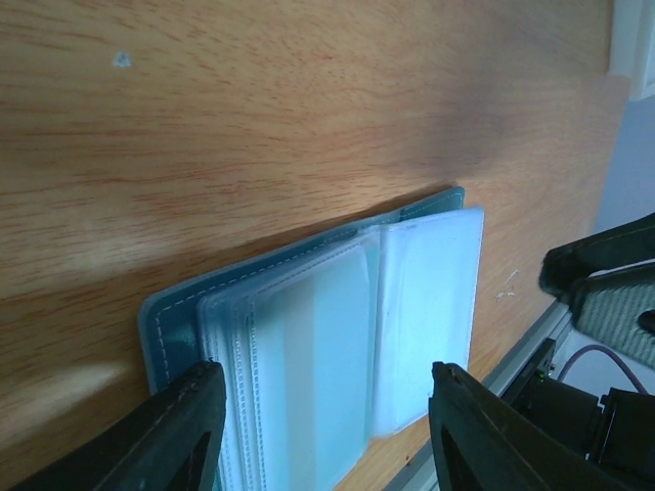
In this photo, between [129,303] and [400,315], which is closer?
[129,303]

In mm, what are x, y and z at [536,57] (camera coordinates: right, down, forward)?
(127, -110, 237)

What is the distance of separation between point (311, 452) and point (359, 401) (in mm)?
26

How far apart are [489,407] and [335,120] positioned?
8.7 cm

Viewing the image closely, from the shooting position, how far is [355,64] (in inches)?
4.78

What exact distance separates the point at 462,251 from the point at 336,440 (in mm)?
92

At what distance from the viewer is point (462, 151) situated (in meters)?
0.191

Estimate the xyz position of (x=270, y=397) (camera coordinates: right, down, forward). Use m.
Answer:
(-0.015, 0.043, 0.110)

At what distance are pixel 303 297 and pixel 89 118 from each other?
0.066 meters

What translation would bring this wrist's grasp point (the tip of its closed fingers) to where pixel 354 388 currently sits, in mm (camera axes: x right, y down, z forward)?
(10, 19, 49)

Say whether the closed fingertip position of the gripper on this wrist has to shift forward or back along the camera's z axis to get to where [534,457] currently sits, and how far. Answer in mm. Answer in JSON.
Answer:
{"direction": "back", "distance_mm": 40}

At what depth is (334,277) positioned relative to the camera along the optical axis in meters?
0.121

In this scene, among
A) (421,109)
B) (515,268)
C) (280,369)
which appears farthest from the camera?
(515,268)

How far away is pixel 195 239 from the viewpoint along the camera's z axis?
0.095 metres

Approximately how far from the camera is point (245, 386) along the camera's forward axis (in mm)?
102

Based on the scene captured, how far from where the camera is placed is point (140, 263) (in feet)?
0.282

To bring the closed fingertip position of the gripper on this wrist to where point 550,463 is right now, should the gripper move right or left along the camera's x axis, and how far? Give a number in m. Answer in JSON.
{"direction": "right", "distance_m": 0.030}

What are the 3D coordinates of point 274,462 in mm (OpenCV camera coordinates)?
(-15, 66, 118)

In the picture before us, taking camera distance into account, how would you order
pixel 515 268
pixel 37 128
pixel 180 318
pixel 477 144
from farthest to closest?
pixel 515 268 > pixel 477 144 > pixel 180 318 > pixel 37 128

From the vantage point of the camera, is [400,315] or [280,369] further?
[400,315]

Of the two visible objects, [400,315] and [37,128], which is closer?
[37,128]

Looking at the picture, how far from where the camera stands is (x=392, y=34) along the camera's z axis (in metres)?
0.131

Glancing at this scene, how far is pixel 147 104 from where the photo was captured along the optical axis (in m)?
0.079

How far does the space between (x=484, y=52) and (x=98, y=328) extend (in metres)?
0.190

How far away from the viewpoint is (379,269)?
144mm

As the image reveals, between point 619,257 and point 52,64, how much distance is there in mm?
158

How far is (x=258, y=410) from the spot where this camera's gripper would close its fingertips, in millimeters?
25
